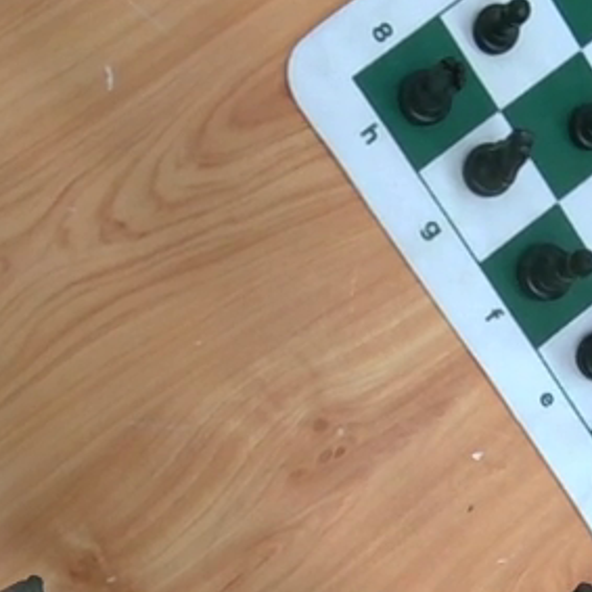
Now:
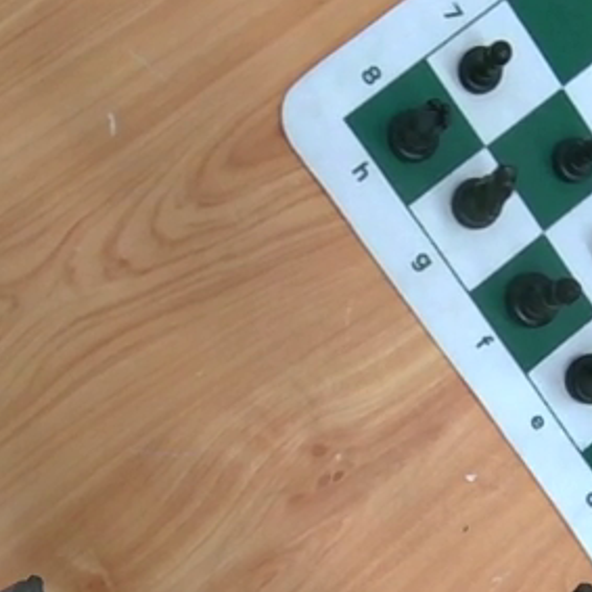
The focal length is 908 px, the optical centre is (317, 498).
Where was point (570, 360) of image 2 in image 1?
[582, 336]
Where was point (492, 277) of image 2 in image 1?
[504, 247]
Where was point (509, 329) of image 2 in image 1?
[520, 302]
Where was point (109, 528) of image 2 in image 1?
[102, 502]
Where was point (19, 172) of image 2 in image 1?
[12, 127]
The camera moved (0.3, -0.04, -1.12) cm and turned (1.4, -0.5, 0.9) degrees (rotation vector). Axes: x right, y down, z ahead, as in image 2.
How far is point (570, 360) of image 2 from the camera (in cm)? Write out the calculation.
In image 1: (582, 336)
Lens distortion: small
With the camera's turn undone = (582, 336) rotated by (-1.4, 0.5, -0.9) degrees = (587, 354)
Parallax in x = 587 - 570 = 17 px
Pixels from centre = 587 - 317 = 270 px
Depth = (focal length * move right - pixels from centre * move ahead) / parallax = (908 * 0.3 - 270 * (-1.12)) / 17 = (272.4 - (-302.4)) / 17 = 574.8 / 17 = 33.8 cm
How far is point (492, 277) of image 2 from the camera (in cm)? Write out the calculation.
In image 1: (504, 247)
Lens distortion: small
With the camera's turn undone = (504, 247) rotated by (-1.4, 0.5, -0.9) degrees = (507, 267)
Parallax in x = 507 - 492 = 15 px
Pixels from centre = 507 - 317 = 190 px
Depth = (focal length * move right - pixels from centre * move ahead) / parallax = (908 * 0.3 - 190 * (-1.12)) / 15 = (272.4 - (-212.8)) / 15 = 485.2 / 15 = 32.3 cm
